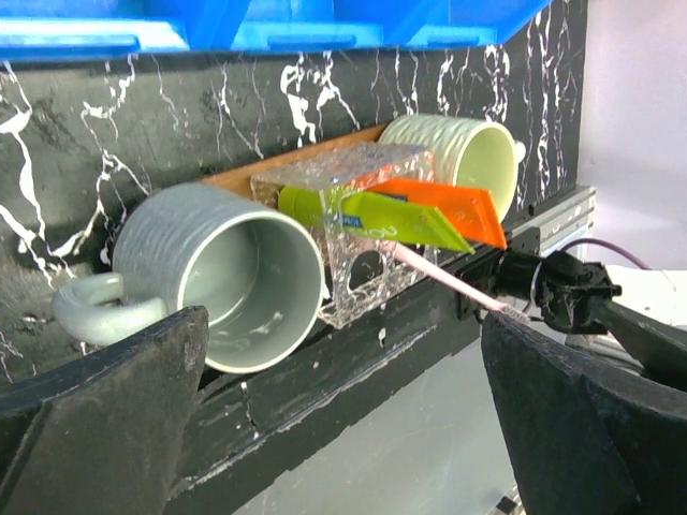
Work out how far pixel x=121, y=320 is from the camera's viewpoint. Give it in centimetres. 21.2 centimetres.
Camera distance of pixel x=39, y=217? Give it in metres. 0.272 metres.
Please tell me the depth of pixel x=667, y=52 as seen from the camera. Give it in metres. 0.634 metres.
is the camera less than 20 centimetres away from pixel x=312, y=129 No.
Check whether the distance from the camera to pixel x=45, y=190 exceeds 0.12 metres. Yes.
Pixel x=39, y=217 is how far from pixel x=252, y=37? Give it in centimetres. 16.4 centimetres.
